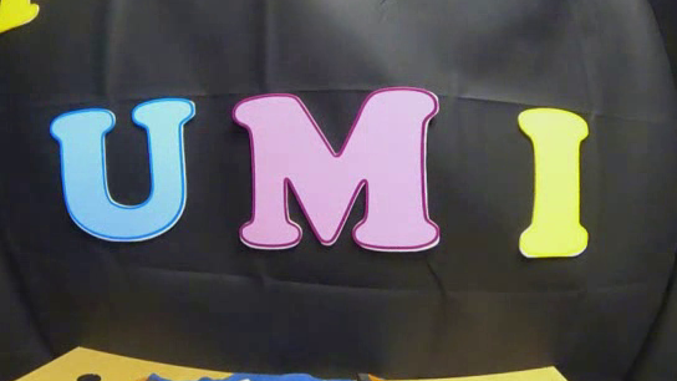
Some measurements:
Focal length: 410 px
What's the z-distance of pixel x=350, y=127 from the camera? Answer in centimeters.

It's about 69.5 centimeters away.

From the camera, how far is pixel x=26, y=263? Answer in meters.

Looks like 0.727 meters.

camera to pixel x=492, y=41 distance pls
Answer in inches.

Close to 27.9 inches.

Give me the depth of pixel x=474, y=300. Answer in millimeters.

The camera is 704 millimeters from pixel x=474, y=300.

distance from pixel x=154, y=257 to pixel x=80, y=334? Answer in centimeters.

approx 34.6 centimeters

